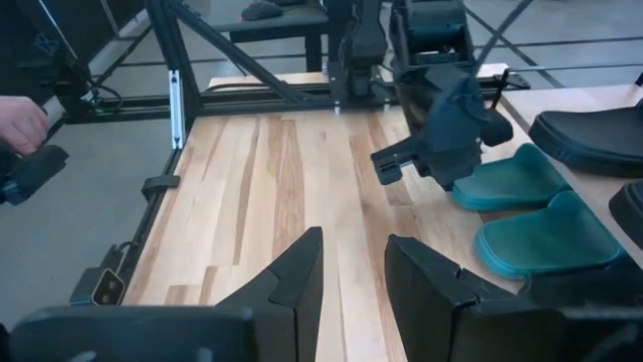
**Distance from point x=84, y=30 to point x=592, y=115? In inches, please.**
144.2 inches

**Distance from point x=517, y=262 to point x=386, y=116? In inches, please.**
15.4 inches

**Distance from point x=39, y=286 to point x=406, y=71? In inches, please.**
70.0 inches

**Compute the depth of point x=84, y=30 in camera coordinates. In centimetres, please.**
283.4 centimetres

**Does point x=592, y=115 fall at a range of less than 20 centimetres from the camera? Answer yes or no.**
no

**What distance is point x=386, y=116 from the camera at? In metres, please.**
0.690 metres

